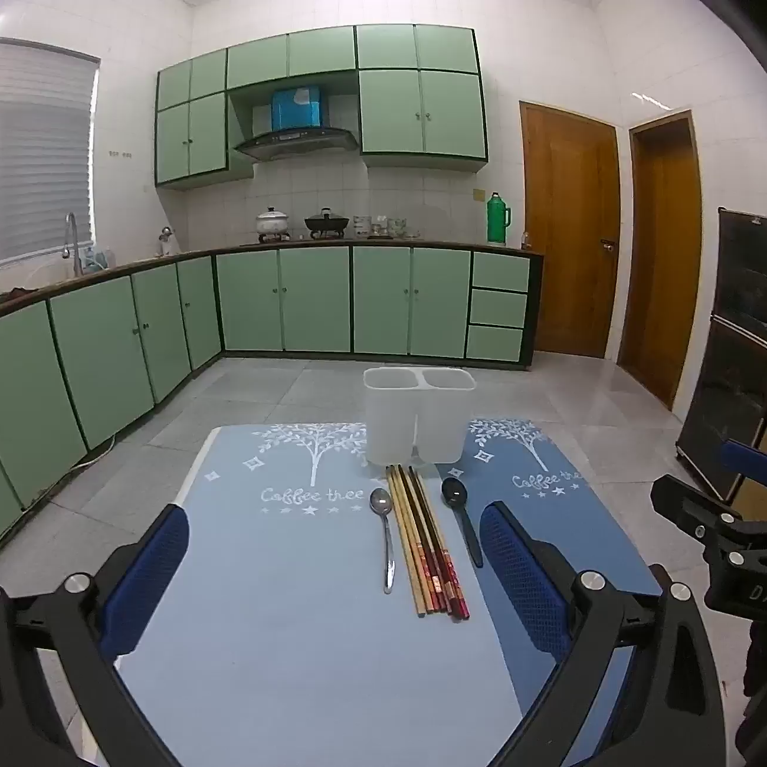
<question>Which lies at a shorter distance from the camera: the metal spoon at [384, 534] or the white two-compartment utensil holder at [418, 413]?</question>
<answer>It looks like the metal spoon is nearer.</answer>
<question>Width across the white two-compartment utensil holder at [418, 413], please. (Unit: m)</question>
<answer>It's about 0.146 m across.</answer>
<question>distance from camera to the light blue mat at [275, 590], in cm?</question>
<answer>I'd estimate 31.9 cm.</answer>
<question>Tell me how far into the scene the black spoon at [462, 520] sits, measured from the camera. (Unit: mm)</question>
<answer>That's 391 mm.</answer>
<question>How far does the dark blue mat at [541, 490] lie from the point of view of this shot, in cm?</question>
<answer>Its depth is about 42.9 cm.</answer>
